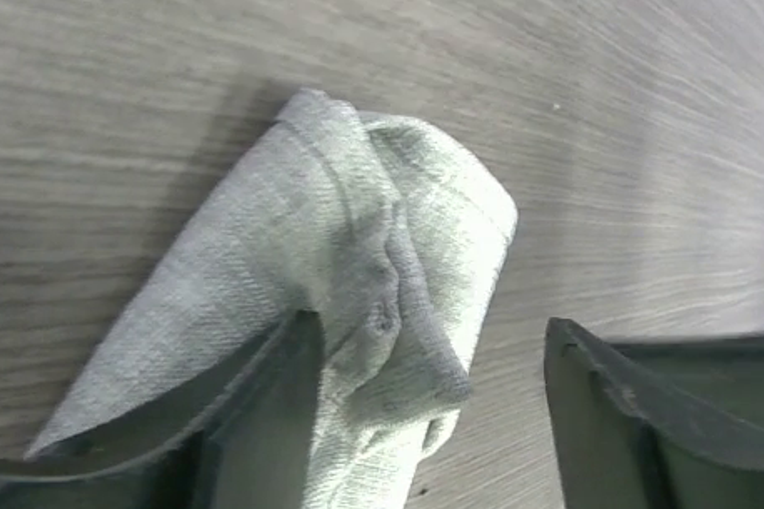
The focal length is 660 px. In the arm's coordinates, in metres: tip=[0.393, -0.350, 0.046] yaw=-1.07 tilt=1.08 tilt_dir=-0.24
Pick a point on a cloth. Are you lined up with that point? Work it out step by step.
Cloth: at (364, 217)
Going straight down, the gripper lands at: (430, 334)
Error right in the image ≈ -0.008 m
Error up in the image ≈ 0.026 m
Image right, in the arm's axes = (cos(yaw), sin(yaw)) = (cos(-1.07), sin(-1.07)) = (0.480, -0.877)
Image up, in the arm's axes = (-sin(yaw), cos(yaw)) = (0.877, 0.480)
Move = error right × image right + error up × image up = -0.008 × (0.480, -0.877) + 0.026 × (0.877, 0.480) = (0.019, 0.019) m
New position = tip + move = (0.393, -0.350) + (0.019, 0.019) = (0.412, -0.331) m
Distance to move = √(0.019² + 0.019²) = 0.027 m
Lined up (within 0.02 m)? 0.027 ≥ 0.02, so no
